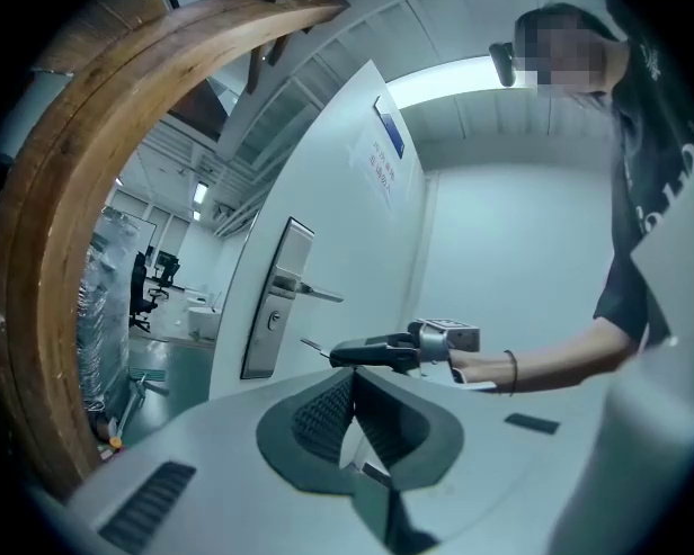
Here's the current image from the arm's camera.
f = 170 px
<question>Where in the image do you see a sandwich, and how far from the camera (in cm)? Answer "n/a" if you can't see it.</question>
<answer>n/a</answer>
